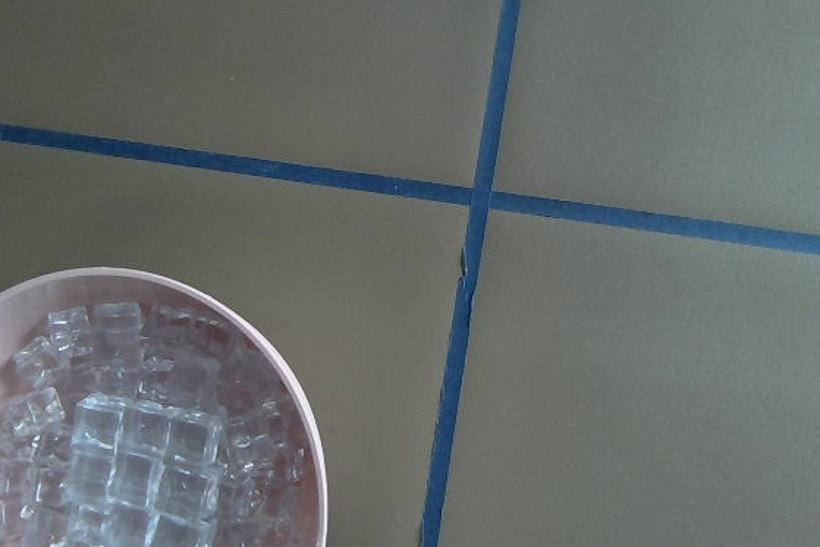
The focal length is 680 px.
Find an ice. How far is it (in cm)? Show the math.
Pixel: (3, 512)
Edge pixels: (2, 500), (2, 540)
Span in pixels = 540 - 500 = 40 px
Physical span ≈ 2.0 cm
Distance from the camera = focal length * physical span / span in pixels = 680 * 2.0 / 40 = 34.0 cm
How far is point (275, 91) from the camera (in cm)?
39.3
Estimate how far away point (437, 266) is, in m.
0.377
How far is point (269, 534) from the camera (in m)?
0.330
